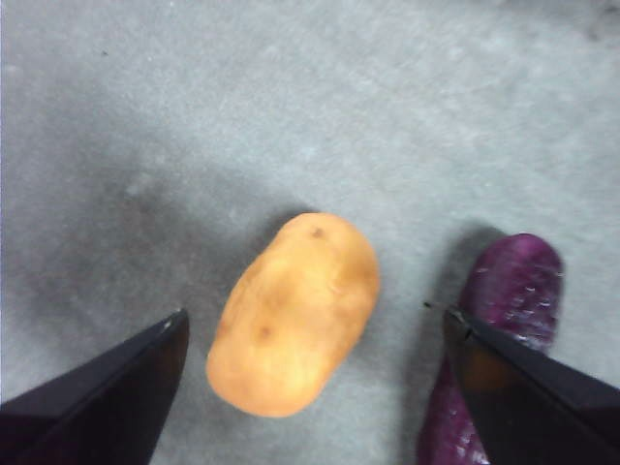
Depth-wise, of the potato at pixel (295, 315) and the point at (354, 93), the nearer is the potato at pixel (295, 315).
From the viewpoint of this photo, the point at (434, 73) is 26.1 cm away.
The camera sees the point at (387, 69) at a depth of 26.3 cm.
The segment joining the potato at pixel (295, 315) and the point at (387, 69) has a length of 16.5 cm.
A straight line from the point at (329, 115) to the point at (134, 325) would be 15.8 cm long.
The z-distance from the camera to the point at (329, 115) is 25.7 cm.
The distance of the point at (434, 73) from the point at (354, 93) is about 4.9 cm.
